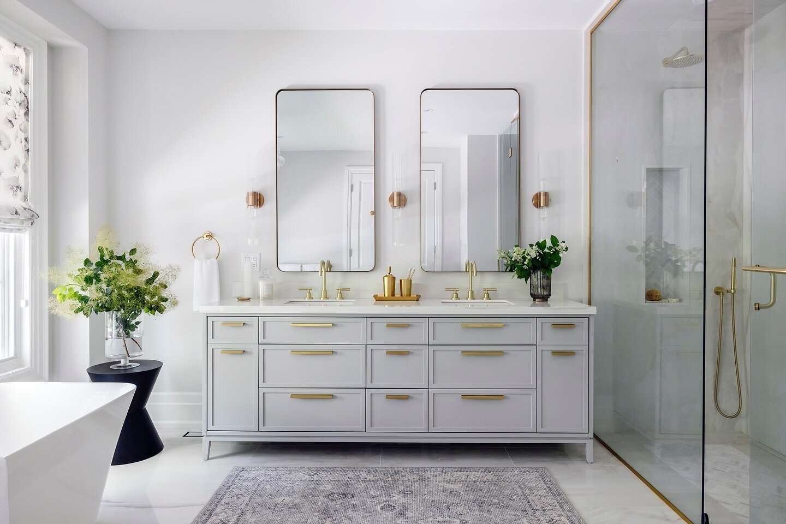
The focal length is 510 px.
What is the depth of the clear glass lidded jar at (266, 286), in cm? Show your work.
Endpoints: (265, 269), (265, 299)
Real size: about 19.5 cm
Apparent size = 299 - 269 = 30 px
Depth = focal length * real size / apparent size = 510 * 19.5 / 30 = 331.5 cm
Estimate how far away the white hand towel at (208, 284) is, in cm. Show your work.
Endpoints: (197, 258), (198, 310)
Real size: about 33.7 cm
Apparent size = sqrt((198 - 197)^2 + (310 - 258)^2) = 52 px
Depth = focal length * real size / apparent size = 510 * 33.7 / 52 = 330.5 cm
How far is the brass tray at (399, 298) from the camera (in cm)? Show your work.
Endpoints: (373, 297), (420, 298)
Real size: about 29.6 cm
Apparent size = sqrt((420 - 373)^2 + (298 - 297)^2) = 47 px
Depth = focal length * real size / apparent size = 510 * 29.6 / 47 = 321.2 cm
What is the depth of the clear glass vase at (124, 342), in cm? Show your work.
Endpoints: (115, 312), (115, 369)
Real size: about 31.5 cm
Apparent size = 369 - 312 = 57 px
Depth = focal length * real size / apparent size = 510 * 31.5 / 57 = 281.8 cm
